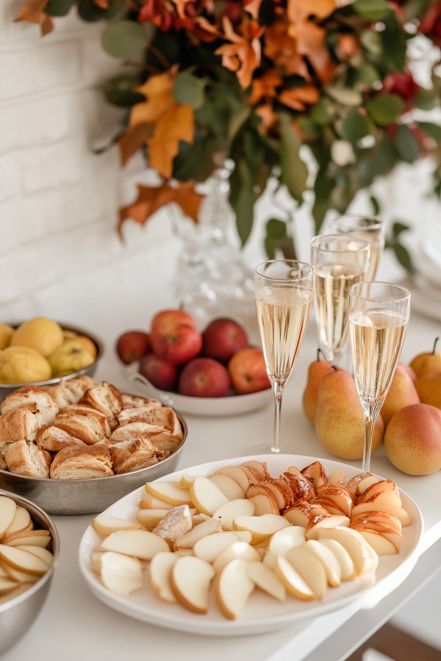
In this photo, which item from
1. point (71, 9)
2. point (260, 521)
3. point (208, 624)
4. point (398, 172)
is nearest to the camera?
point (208, 624)

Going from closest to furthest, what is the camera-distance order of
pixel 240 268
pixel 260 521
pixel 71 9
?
pixel 260 521 < pixel 71 9 < pixel 240 268

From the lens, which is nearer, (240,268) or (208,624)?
(208,624)

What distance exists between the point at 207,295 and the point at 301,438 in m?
0.48

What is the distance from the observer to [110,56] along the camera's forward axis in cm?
125

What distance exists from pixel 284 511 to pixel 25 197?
0.75 m

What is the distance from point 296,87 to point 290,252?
11.6 inches

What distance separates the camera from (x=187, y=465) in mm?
944

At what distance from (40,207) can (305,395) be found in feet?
1.92

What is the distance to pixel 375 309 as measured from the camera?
779 millimetres

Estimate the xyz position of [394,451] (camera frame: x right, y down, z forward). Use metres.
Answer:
(0.22, 0.15, 0.91)

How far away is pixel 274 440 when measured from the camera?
96 centimetres

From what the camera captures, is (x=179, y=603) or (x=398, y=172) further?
(x=398, y=172)

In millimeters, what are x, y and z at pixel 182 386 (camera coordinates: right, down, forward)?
(-57, 84, 1069)

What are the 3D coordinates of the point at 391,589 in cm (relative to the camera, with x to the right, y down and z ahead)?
(17, 25, 70)

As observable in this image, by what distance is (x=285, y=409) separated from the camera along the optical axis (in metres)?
1.11

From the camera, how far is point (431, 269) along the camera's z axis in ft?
4.68

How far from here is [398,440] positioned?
901mm

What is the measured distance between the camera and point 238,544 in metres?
0.68

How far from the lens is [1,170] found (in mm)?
1178

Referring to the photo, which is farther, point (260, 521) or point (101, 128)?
point (101, 128)

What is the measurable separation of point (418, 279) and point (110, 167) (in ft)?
2.16

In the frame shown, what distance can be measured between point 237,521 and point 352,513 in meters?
0.12
